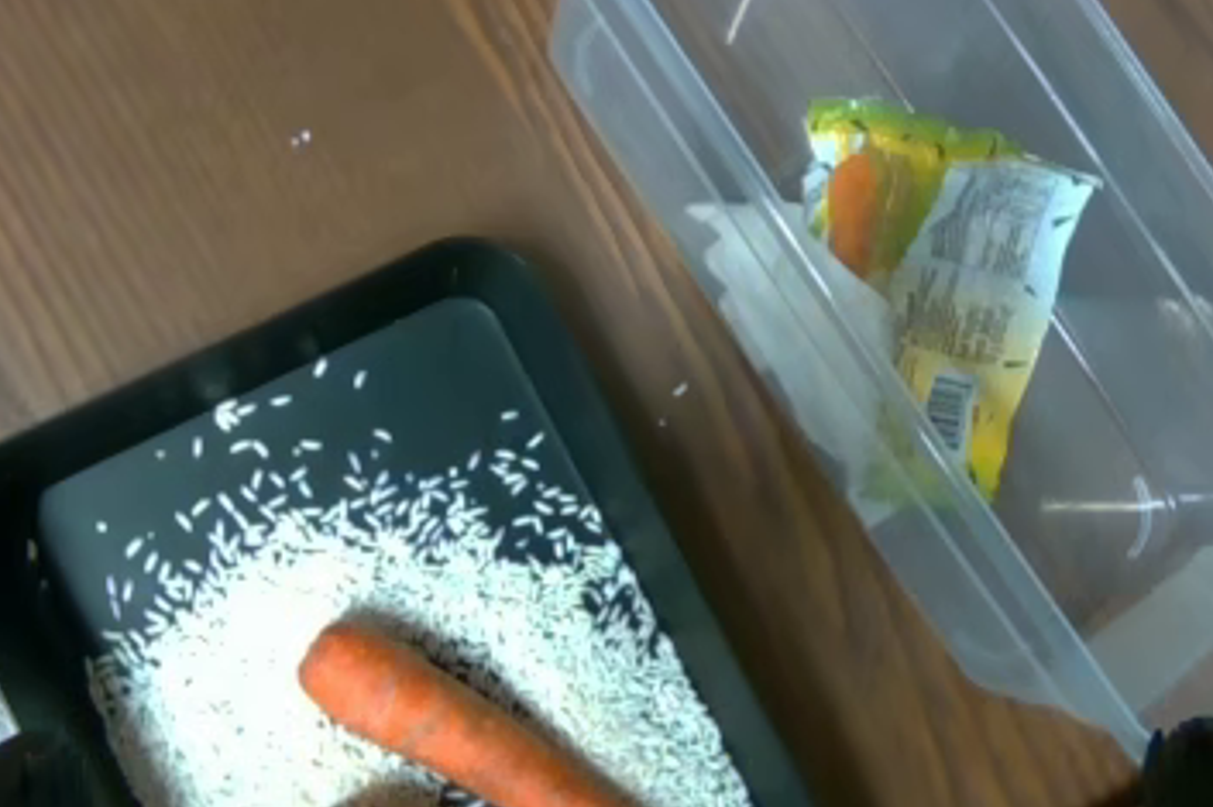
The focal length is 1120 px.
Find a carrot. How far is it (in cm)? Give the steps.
Position in the image: (376, 685)
Edge pixels: (476, 790), (515, 717)
Size in the image = sqrt((515 - 476)^2 + (790 - 717)^2) = 83 px
True size: about 2.4 cm
Depth = focal length * true size / size in the image = 1120 * 2.4 / 83 = 32.4 cm
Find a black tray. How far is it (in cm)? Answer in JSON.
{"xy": [22, 599], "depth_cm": 33.4}
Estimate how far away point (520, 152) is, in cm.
40.1
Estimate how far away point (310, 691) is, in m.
0.335
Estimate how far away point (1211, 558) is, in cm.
40.3
